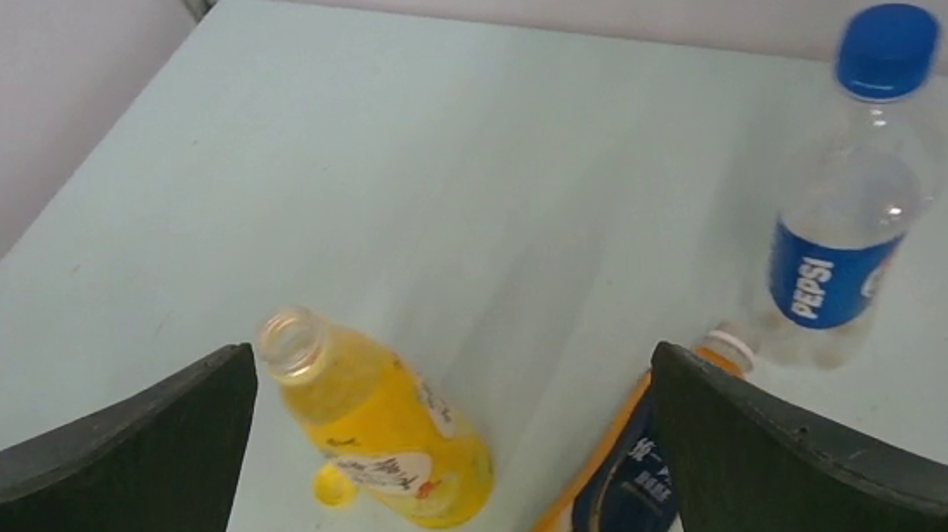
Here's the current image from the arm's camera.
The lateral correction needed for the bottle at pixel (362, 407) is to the left.
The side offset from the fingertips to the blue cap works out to 0.149 metres right.
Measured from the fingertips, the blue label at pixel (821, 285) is 0.245 metres away.
